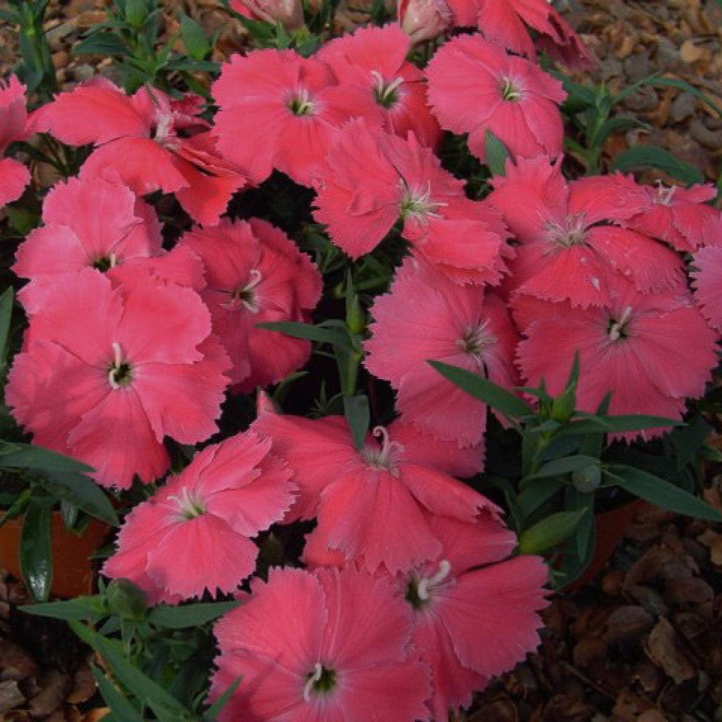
Depth to the salmon pink bloom located at (371, 490), please. Answer in inches. Format: JSON Answer: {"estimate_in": 10}
What distance separates the spot at (273, 238) from the dianthus flower located at (373, 462) (inches)? Format: JSON Answer: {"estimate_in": 2}
how far is it the salmon pink bloom located at (371, 490) to the spot at (474, 447)
Answer in inches. Format: JSON Answer: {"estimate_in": 1}
